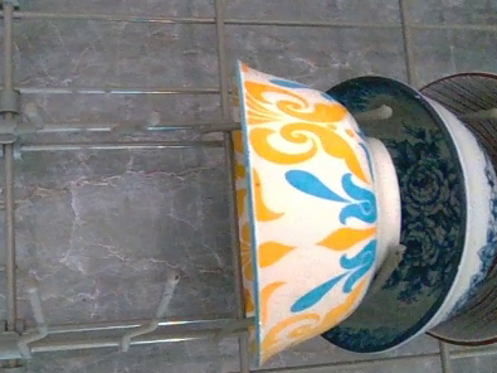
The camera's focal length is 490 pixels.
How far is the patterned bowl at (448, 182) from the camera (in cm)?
17.7
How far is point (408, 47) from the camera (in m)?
0.287
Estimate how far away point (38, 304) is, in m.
0.256
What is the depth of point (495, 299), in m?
0.186
